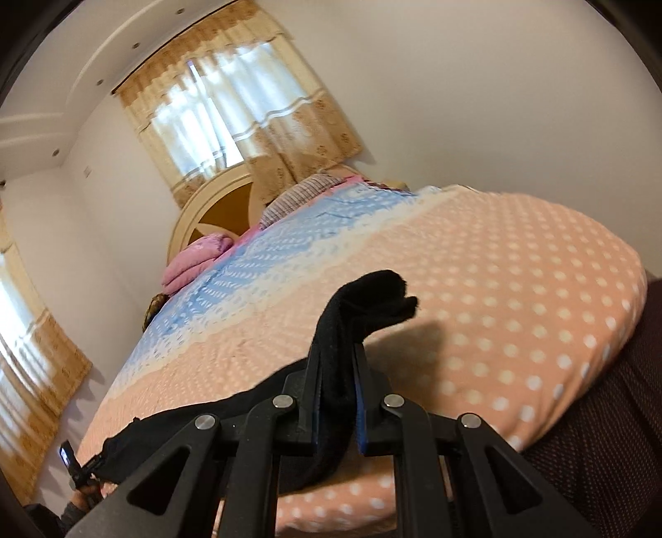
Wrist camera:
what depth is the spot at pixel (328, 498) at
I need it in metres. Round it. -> 0.14 m
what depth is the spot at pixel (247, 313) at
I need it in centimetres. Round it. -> 59 cm
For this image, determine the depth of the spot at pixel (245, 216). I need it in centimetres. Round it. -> 194 cm
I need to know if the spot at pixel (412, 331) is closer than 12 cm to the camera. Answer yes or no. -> No
